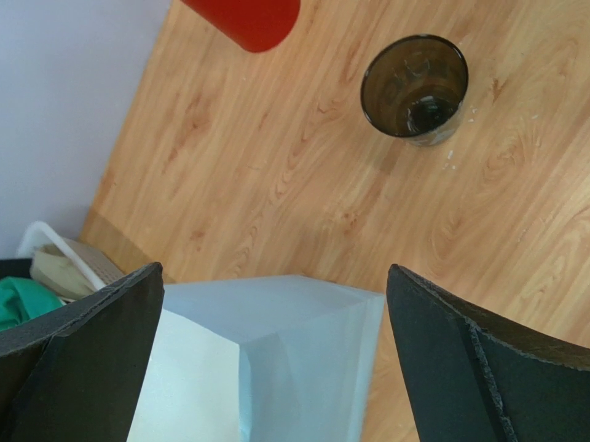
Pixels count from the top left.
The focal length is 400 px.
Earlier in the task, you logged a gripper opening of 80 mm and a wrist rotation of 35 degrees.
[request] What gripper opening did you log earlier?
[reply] 80 mm
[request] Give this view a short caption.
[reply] A robot gripper hovers over a wood-grain surface with a dark see-through cup, a red object and a pale white object.
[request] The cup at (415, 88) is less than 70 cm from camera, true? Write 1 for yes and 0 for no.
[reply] 1
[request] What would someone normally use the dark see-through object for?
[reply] It is a cup, normally used for holding a drink.
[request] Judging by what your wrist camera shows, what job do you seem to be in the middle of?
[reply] I seem to be handling or moving items on a wooden surface, though the exact goal isn't clear.
